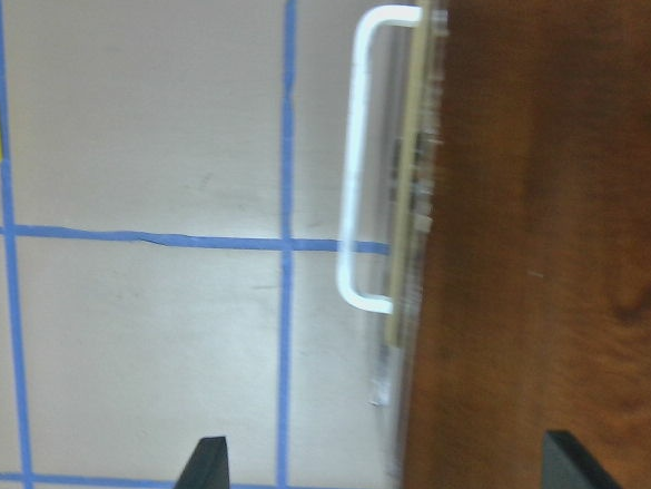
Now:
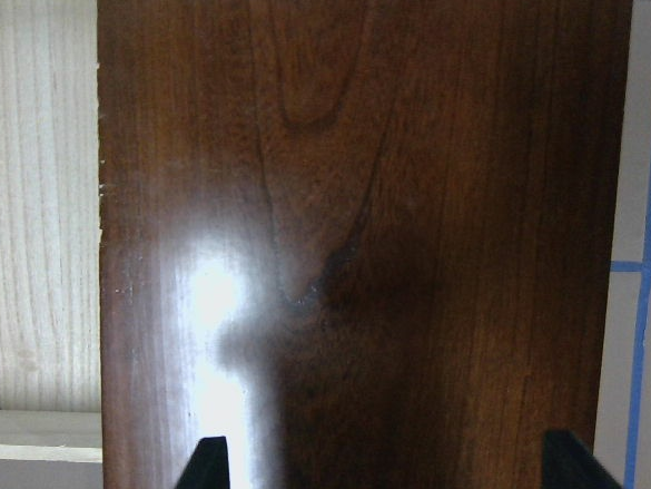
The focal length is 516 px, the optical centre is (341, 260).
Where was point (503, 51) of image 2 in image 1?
out of view
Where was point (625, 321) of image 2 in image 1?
out of view
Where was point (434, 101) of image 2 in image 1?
out of view
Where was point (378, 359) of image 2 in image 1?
out of view
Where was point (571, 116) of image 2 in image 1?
out of view
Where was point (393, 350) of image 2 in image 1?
out of view
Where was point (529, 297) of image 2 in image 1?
out of view
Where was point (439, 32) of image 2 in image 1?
out of view
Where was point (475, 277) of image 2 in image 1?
out of view
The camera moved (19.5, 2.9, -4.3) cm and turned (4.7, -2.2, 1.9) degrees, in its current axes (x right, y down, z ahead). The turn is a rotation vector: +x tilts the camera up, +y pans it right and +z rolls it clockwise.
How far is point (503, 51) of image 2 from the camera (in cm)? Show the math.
In image 1: out of view, so can't triangulate
Estimated depth: about 24.6 cm
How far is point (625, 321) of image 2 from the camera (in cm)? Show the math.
In image 1: out of view, so can't triangulate
Estimated depth: about 48.1 cm
